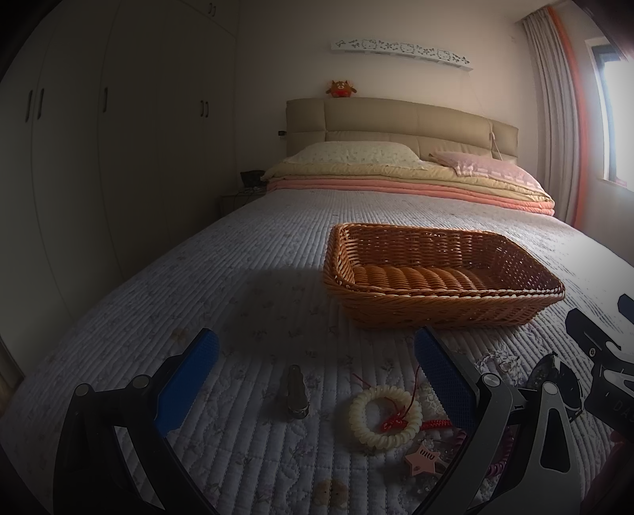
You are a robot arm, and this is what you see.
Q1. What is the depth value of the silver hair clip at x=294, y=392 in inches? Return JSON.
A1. {"value_in": 6.2}

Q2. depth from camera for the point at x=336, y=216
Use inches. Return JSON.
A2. {"value_in": 25.3}

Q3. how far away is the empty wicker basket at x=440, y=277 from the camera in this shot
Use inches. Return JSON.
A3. {"value_in": 11.4}

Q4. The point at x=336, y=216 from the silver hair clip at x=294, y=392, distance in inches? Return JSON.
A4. {"value_in": 21.0}

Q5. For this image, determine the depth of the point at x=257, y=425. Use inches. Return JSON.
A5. {"value_in": 5.4}

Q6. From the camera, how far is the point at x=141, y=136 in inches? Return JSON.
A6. {"value_in": 33.9}

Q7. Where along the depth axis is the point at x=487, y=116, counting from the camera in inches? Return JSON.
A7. {"value_in": 54.0}

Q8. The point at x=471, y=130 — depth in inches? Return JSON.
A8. {"value_in": 53.0}

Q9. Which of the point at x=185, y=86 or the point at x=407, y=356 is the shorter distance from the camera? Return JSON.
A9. {"value": "point at x=407, y=356"}

